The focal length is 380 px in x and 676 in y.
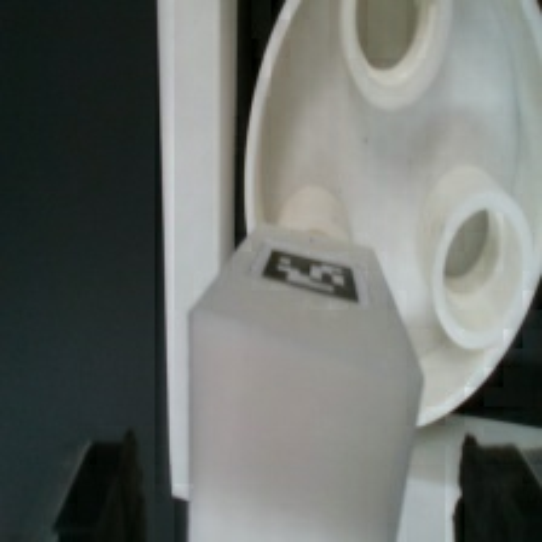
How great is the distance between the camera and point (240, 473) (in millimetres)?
62

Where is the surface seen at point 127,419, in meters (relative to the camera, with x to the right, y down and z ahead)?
(-0.073, 0.043, 0.189)

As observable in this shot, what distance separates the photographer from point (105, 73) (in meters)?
0.156

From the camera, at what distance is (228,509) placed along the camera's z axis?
0.064m

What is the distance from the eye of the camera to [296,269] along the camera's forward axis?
0.085m

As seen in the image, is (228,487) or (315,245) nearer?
(228,487)

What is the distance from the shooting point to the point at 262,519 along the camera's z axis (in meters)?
0.063

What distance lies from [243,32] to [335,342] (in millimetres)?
106

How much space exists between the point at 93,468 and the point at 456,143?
0.434 ft

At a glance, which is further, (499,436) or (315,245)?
(499,436)

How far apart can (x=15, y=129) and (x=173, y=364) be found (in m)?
0.092

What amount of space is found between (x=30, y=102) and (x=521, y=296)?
194 mm

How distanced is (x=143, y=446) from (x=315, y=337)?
15.6 cm

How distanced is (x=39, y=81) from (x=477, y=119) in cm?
17.3

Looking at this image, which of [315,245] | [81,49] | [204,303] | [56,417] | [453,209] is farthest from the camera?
[56,417]

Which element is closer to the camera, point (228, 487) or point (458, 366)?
point (228, 487)

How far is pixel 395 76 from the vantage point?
0.413 feet

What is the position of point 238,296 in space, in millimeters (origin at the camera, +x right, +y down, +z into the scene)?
(-6, 3, 66)

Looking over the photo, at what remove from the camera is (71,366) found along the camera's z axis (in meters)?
0.186

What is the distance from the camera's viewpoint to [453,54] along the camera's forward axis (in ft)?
0.445

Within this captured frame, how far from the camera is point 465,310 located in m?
0.146

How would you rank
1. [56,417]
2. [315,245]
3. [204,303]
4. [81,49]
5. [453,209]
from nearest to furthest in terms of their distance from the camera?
1. [204,303]
2. [315,245]
3. [453,209]
4. [81,49]
5. [56,417]

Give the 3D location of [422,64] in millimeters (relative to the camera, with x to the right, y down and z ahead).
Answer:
(48, -37, 124)
